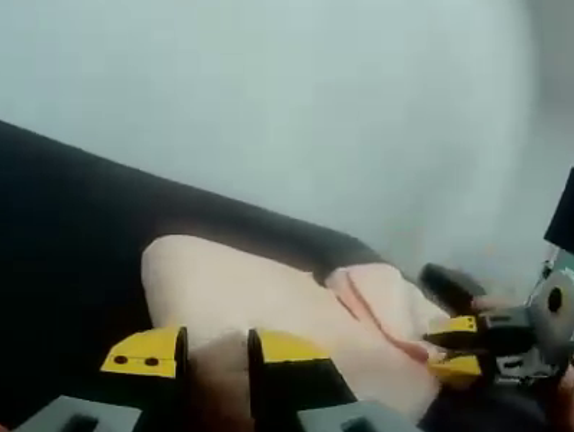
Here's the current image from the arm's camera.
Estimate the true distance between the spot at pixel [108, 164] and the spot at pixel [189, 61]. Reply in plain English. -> Straight line: 18 cm.
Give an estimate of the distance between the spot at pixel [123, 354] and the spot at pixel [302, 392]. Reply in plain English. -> They're about 6 cm apart.
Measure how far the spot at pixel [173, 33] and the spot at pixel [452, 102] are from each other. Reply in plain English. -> It comes to 81 cm.
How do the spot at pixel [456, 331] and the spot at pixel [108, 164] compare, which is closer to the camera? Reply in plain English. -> I'd say the spot at pixel [456, 331].
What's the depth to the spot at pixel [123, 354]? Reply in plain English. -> Depth: 8 cm.
